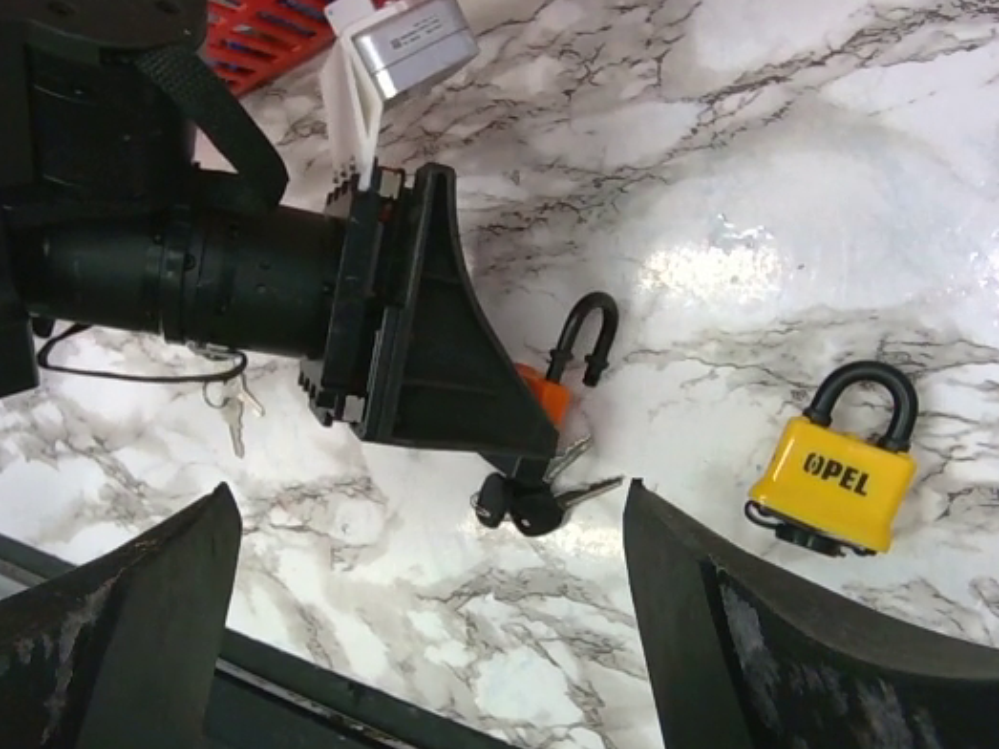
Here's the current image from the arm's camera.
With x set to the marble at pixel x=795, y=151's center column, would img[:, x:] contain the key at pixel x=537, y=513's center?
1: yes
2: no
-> 2
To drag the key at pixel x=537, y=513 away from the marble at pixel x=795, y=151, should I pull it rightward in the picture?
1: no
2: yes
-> 1
